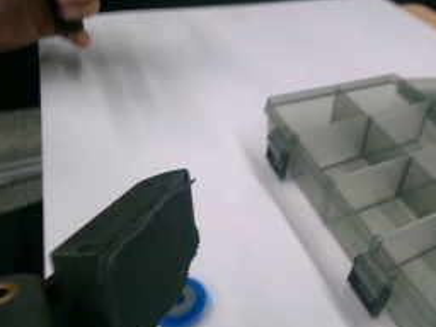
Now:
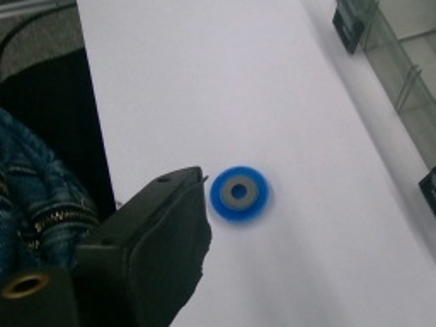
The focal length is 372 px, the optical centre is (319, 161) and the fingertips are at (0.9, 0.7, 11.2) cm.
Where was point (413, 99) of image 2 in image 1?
[333, 207]
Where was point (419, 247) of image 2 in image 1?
out of view
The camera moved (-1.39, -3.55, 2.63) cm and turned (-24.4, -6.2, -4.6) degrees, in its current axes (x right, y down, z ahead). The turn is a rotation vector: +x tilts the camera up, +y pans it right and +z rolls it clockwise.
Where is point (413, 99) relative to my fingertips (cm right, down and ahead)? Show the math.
Match in image 1: (333, 207)
Lens distortion: small
With the camera's turn undone = (333, 207) rotated by (24.4, 6.2, 4.6) degrees = (378, 47)
Shift in y = 47 - 99 = -52 px
Pixels from centre = 47 - 161 = -114 px
Depth = (focal length × move down - pixels from centre × move ahead) / shift = (372 × (-3.55) - (-114) × 2.63) / (-52) = (-1320.6 - (-299.82)) / (-52) = -1020.78 / (-52) = 19.6 cm
Right of the camera = (x - centre x) × depth / focal length = (413 - 319) × 19.6 / 372 = 5.0 cm
Down from the camera = (y - centre y) × depth / focal length = (99 - 161) × 19.6 / 372 = -3.3 cm
From the fingertips = (right, down, depth) - fingertips = (5.0, -3.3, 19.6) - (0.9, 0.7, 11.2) = (4.1, -4.0, 8.4) cm
Between the fingers? no
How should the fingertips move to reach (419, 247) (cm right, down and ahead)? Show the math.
Match in image 1: out of view, so can't triangulate
Estimated depth ≈ 18.8 cm
Right of the camera = (x - centre x) × depth / focal length = (419 - 319) × 18.8 / 372 = 5.1 cm
Down from the camera = (y - centre y) × depth / focal length = (247 - 161) × 18.8 / 372 = 4.3 cm
From the fingertips = (right, down, depth) - fingertips = (5.1, 4.3, 18.8) - (0.9, 0.7, 11.2) = (4.2, 3.6, 7.6) cm
Between the fingers? no
